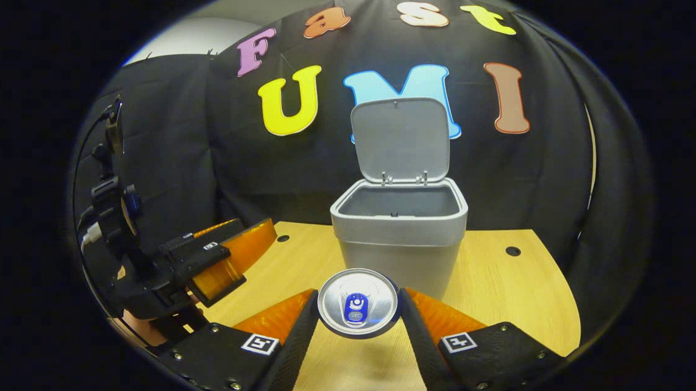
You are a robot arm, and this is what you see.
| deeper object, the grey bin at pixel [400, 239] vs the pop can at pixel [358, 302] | The grey bin. |
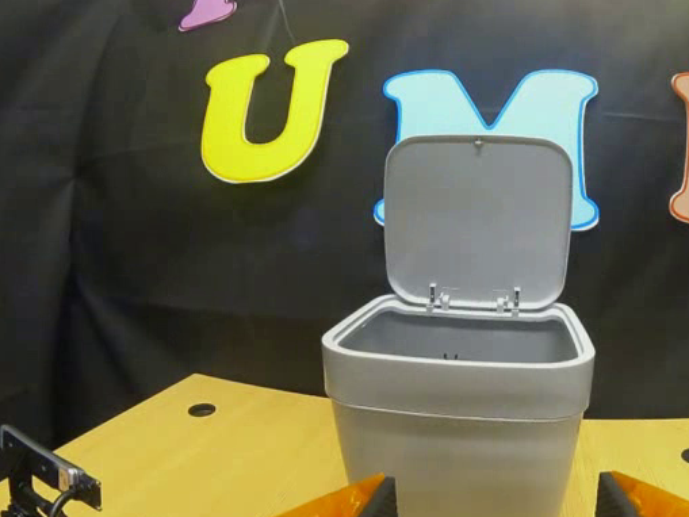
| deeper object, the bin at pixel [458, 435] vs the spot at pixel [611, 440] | The spot at pixel [611, 440]. |
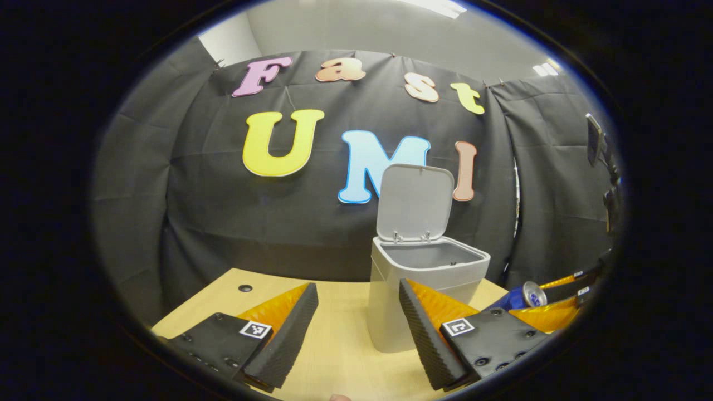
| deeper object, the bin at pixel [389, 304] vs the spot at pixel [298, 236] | The spot at pixel [298, 236]. |
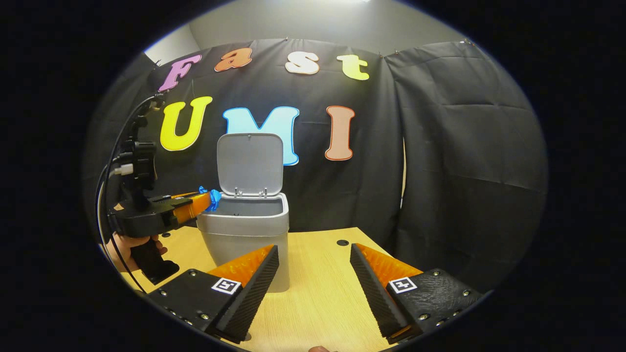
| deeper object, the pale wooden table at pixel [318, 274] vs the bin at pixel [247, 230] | The pale wooden table. |
